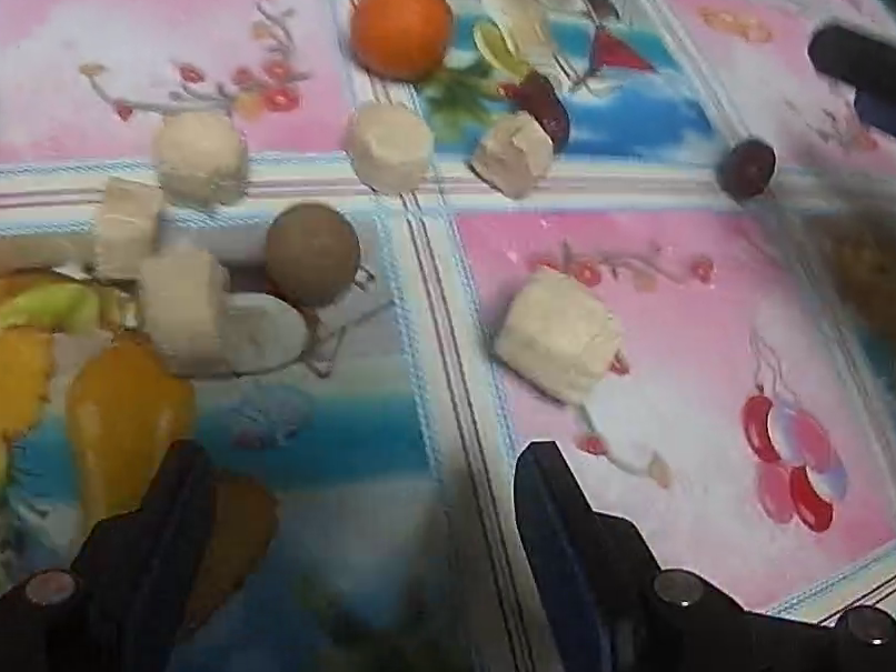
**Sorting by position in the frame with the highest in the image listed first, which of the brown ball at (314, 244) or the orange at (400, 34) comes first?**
the orange

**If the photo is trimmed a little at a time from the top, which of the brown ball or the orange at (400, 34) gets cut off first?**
the orange

